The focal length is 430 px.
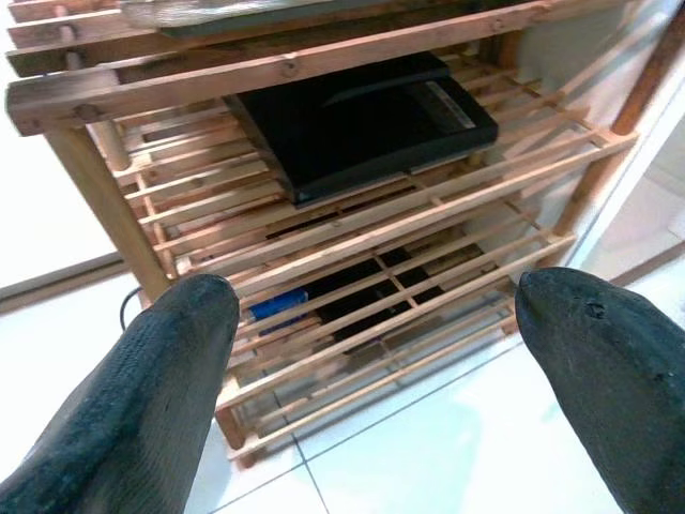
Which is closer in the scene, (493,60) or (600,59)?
(600,59)

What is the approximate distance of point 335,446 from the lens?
725 millimetres

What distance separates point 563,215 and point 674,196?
0.624ft

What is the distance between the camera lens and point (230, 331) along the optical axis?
98mm

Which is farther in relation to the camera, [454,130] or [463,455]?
[463,455]

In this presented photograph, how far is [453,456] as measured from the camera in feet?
2.31

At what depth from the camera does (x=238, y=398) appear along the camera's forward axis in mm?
547

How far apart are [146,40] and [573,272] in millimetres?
291

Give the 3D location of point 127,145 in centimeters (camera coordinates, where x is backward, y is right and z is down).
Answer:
(-51.9, -26.3, -13.5)

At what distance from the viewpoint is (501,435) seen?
724mm

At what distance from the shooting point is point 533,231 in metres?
0.70

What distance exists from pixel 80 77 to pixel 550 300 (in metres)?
0.26

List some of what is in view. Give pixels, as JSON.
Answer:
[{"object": "black box", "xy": [365, 119]}]

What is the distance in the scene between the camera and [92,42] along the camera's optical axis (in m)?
0.26

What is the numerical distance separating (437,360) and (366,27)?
66.2cm

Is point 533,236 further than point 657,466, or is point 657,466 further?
point 533,236

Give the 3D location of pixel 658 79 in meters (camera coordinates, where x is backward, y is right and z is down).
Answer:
(-0.478, 0.358, -0.199)

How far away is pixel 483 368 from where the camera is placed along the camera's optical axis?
0.81 metres
